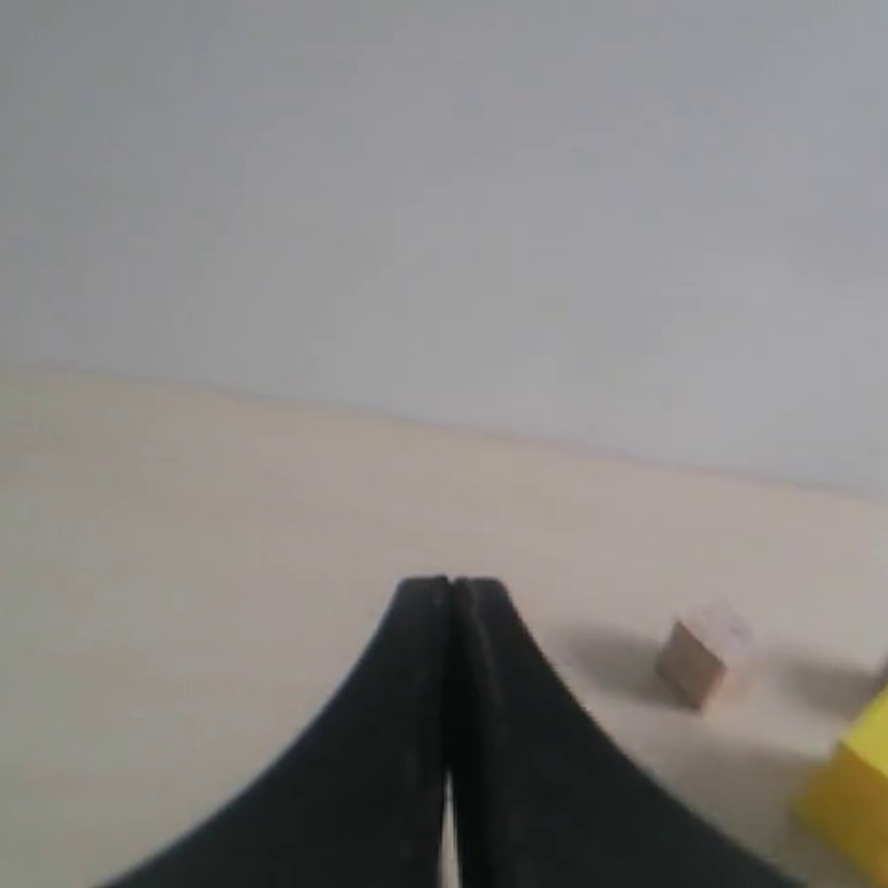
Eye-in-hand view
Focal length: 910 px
How wide is the smallest cube at <709, 655>, for grasping purposes? In mm, please. Digits only.

55

What's the z-distance of the smallest cube at <709, 655> from the camera? In mm, please. Digits only.

495

